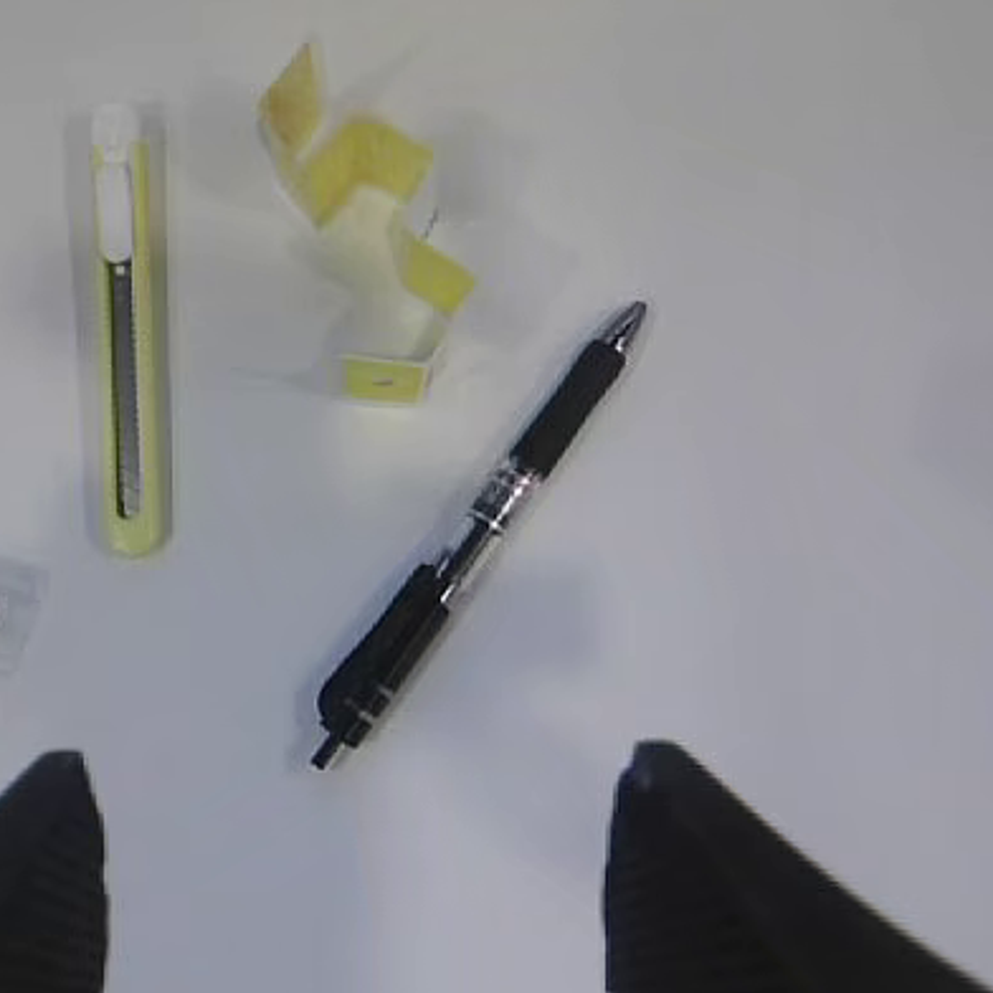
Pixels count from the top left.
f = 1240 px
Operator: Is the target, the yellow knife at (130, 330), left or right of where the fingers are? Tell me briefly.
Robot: Left, judging by the image.
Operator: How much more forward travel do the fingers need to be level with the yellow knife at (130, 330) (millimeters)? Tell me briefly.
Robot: The yellow knife at (130, 330): 233 millimetres.
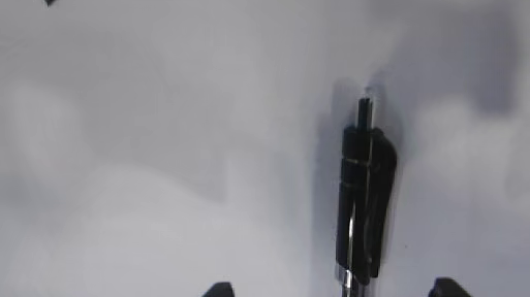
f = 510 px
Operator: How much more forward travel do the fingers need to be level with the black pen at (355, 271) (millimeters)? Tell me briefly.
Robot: The black pen at (355, 271): 31 millimetres.
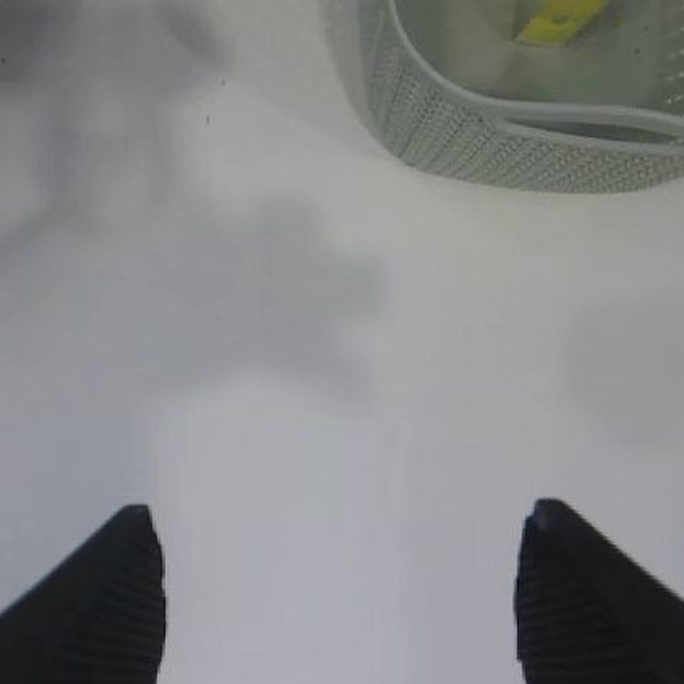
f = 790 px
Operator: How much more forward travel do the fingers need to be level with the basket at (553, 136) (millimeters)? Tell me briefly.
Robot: The basket: 153 millimetres.
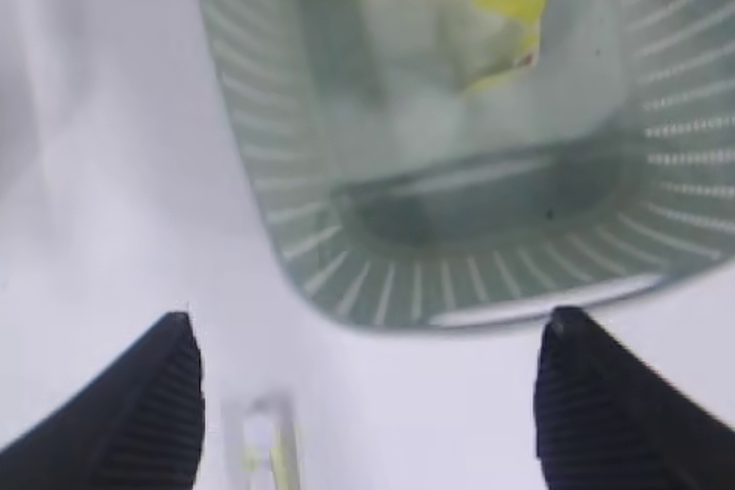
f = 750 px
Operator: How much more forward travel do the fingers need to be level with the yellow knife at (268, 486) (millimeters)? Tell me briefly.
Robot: The yellow knife at (268, 486): 120 millimetres.
